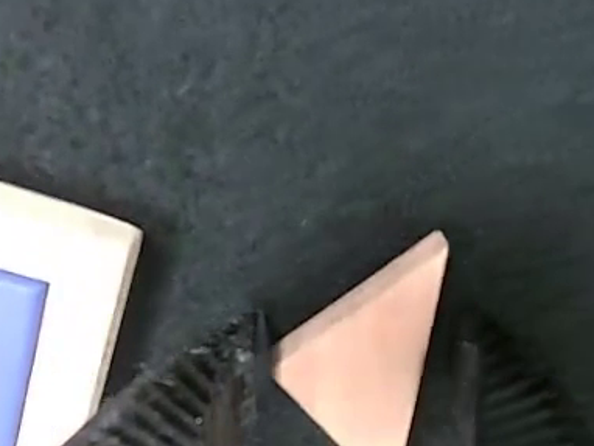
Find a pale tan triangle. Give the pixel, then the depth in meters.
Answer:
(364, 375), 0.120 meters

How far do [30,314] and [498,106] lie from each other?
0.262ft

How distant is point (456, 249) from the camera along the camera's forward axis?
4.42 inches

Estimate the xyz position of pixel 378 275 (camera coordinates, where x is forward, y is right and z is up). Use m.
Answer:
(0.115, 0.013, -0.009)

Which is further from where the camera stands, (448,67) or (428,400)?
(428,400)

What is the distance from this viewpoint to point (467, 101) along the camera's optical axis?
104mm

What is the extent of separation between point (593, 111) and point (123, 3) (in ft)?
0.228

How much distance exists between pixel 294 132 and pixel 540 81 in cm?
3.7

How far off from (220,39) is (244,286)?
0.130ft

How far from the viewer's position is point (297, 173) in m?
0.109

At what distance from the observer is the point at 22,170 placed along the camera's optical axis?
111 millimetres

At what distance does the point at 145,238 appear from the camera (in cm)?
11.4

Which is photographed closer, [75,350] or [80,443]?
[80,443]

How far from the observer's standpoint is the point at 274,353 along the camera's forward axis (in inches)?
4.79

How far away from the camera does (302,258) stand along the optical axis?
0.114 m

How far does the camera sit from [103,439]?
0.097m

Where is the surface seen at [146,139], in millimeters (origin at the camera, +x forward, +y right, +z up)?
(109, -23, 13)
